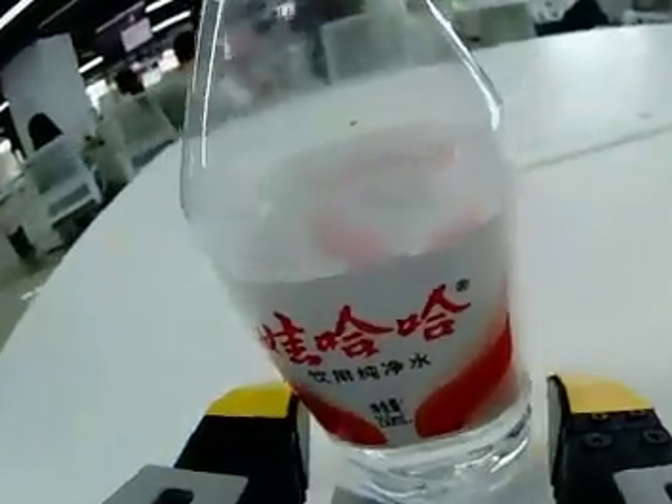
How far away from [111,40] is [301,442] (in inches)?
139.96

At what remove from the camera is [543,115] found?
357 mm

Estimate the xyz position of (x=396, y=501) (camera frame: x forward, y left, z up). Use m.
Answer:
(0.105, -0.014, -0.076)

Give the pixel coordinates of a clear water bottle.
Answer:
(358, 236)

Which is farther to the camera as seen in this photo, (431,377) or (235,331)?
(235,331)

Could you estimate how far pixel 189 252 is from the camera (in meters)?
0.349

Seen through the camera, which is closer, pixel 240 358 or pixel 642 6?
pixel 240 358

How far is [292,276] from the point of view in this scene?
2.24 inches

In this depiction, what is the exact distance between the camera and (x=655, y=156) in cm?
23.0

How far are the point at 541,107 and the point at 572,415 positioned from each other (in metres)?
0.396

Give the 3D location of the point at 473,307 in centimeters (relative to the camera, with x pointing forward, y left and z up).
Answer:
(5.9, -2.1, -0.9)

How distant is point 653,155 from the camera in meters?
0.234

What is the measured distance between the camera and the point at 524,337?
16.2cm

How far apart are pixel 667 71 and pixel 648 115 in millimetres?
201

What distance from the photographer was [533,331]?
16.2cm

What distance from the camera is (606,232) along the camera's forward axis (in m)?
0.191

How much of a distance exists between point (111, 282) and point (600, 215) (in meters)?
0.416

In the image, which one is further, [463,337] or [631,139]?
[631,139]
